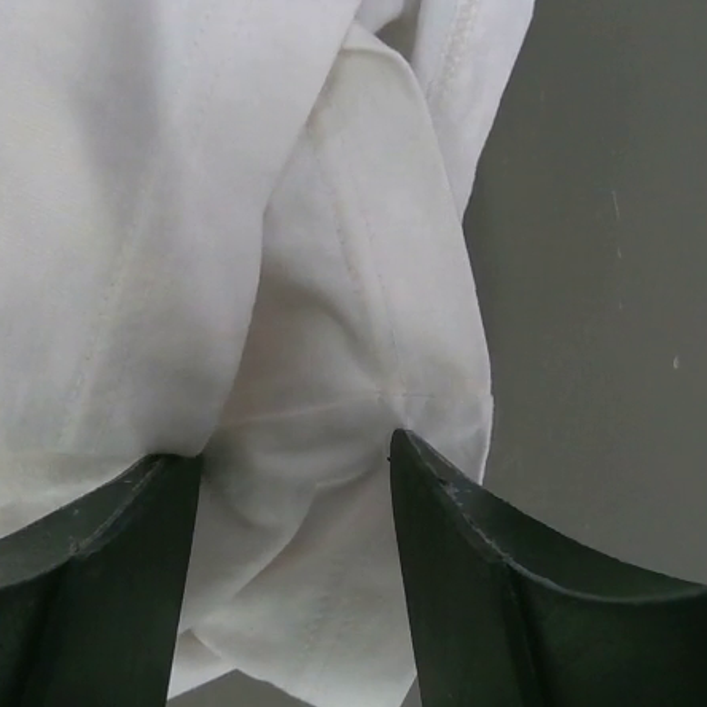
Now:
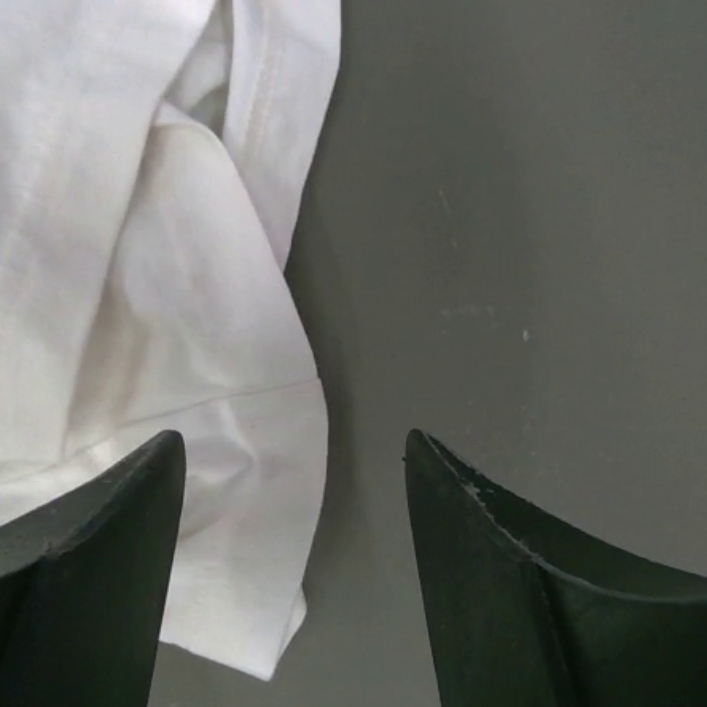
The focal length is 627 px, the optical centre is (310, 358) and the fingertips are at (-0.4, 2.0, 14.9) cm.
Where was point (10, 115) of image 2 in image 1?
[162, 7]
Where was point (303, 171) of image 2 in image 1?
[482, 138]
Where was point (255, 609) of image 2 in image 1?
[371, 648]
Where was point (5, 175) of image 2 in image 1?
[154, 82]
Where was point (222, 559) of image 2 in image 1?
[340, 589]
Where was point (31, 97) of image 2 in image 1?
out of view
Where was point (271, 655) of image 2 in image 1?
out of view
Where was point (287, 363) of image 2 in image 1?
[457, 366]
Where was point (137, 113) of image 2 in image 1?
[323, 25]
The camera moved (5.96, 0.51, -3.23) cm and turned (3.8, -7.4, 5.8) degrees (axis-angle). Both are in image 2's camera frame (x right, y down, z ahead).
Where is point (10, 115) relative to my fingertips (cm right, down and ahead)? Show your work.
Match in image 1: (162, 7)
Lens distortion: small
With the camera's turn undone = (162, 7) rotated by (-3.8, 7.4, -5.8) degrees = (218, 79)
Parallax in x = 218 - 10 = 208 px
Pixels from centre = 218 - 310 = -92 px
Depth = (focal length · move right - pixels from centre · move ahead) / parallax = (627 · 5.96 - (-92) · (-3.23)) / 208 = (3736.92 - 297.16) / 208 = 3439.76 / 208 = 16.5 cm
Right of the camera = (x - centre x) · depth / focal length = (10 - 310) · 16.5 / 627 = -7.9 cm
Down from the camera = (y - centre y) · depth / focal length = (115 - 358) · 16.5 / 627 = -6.4 cm
Offset = (right, down, depth) - fingertips = (-7.9, -6.4, 16.5) - (-0.4, 2.0, 14.9) = (-7.5, -8.4, 1.6) cm
Would the fingertips close on that exact spot? no
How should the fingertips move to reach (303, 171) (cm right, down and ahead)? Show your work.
Match in image 1: (482, 138)
Lens distortion: small
With the camera's turn undone = (482, 138) rotated by (-3.8, 7.4, -5.8) degrees = (546, 155)
Parallax in x = 546 - 303 = 243 px
Pixels from centre = 546 - 310 = 236 px
Depth = (focal length · move right - pixels from centre · move ahead) / parallax = (627 · 5.96 - 236 · (-3.23)) / 243 = (3736.92 - (-762.28)) / 243 = 4499.2 / 243 = 18.5 cm
Right of the camera = (x - centre x) · depth / focal length = (303 - 310) · 18.5 / 627 = -0.2 cm
Down from the camera = (y - centre y) · depth / focal length = (171 - 358) · 18.5 / 627 = -5.5 cm
Offset = (right, down, depth) - fingertips = (-0.2, -5.5, 18.5) - (-0.4, 2.0, 14.9) = (0.2, -7.5, 3.6) cm
Would the fingertips close on that exact spot? no
